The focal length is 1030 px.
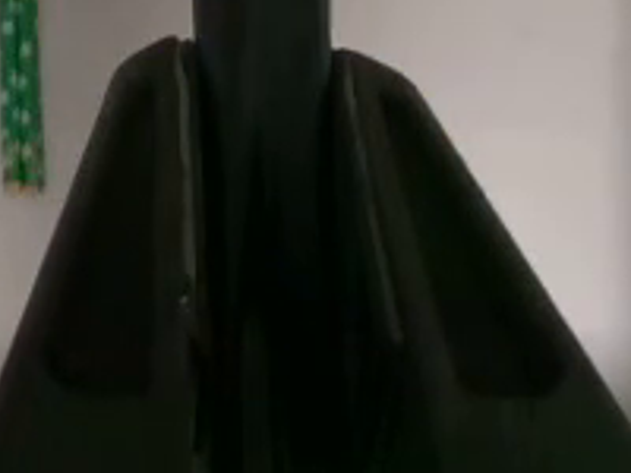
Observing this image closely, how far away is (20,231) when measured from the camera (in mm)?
354

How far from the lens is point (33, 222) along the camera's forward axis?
1.163ft

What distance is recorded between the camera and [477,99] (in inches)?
14.29

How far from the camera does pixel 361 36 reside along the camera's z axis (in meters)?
0.356

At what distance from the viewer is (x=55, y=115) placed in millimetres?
350

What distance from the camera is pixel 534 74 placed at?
0.364 m

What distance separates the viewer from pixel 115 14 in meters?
0.349
